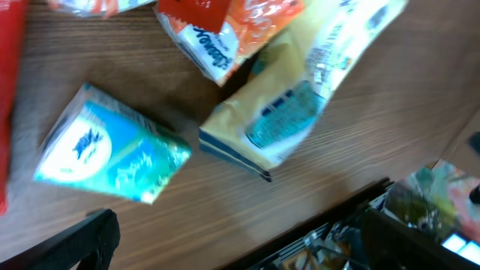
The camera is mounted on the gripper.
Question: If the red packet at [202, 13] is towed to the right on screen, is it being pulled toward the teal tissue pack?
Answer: No

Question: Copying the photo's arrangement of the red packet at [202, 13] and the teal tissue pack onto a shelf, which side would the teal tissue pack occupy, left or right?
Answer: Left

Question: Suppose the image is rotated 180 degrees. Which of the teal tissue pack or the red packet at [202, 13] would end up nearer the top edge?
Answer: The teal tissue pack

